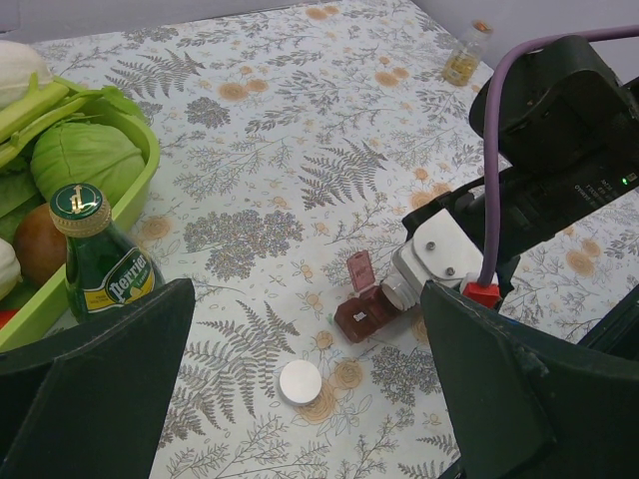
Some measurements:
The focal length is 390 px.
By how much does the camera's distance to pixel (60, 328) exceed its distance to pixel (506, 69), in m? Number only. 0.108
How far away does pixel (143, 224) sit from the point where this was shot, in m? Number only. 0.415
How far does pixel (413, 380) sit from pixel (152, 440), in m? Number only. 0.317
Pixel (152, 440) or pixel (83, 156), farther from camera? pixel (83, 156)
Calculate the distance from pixel (83, 156) to pixel (143, 224). (Unit: m) Number only. 0.099
How far into the scene is pixel (413, 380), counting from the camera, in m? Number only. 0.383
Give me the depth of pixel (274, 33). (Unit: m) Number only. 0.658
